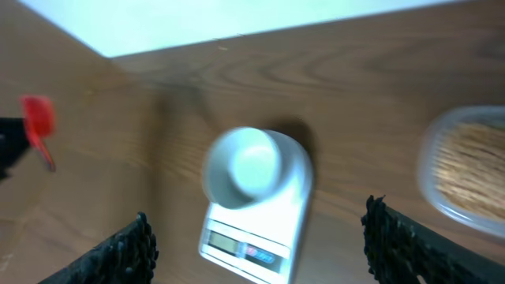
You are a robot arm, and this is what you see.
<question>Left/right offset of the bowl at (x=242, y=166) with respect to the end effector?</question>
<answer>1.4 cm to the left</answer>
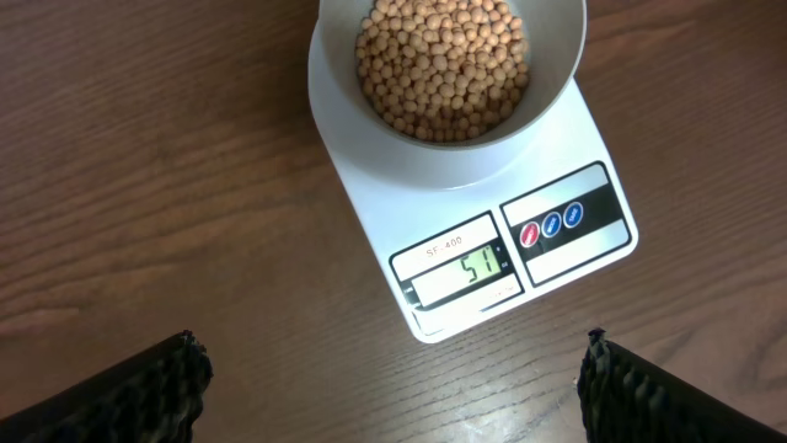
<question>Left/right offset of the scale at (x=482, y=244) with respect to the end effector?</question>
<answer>5.2 cm to the right</answer>
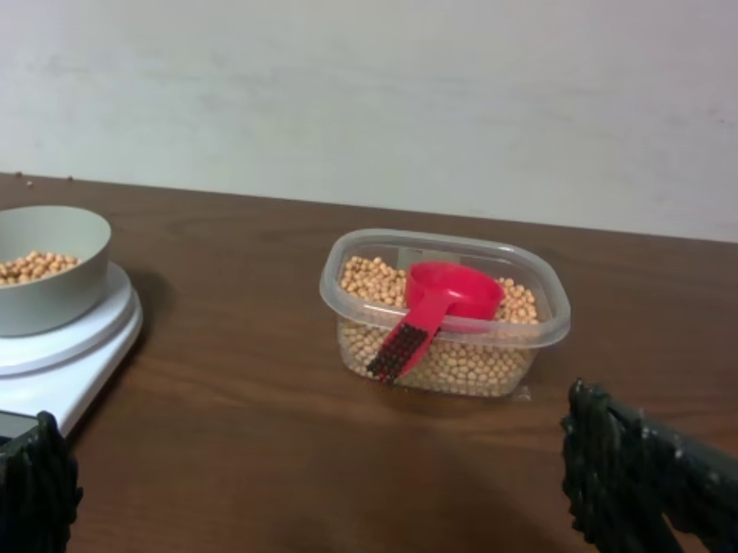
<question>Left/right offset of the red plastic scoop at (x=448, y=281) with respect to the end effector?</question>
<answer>10.2 cm to the right</answer>
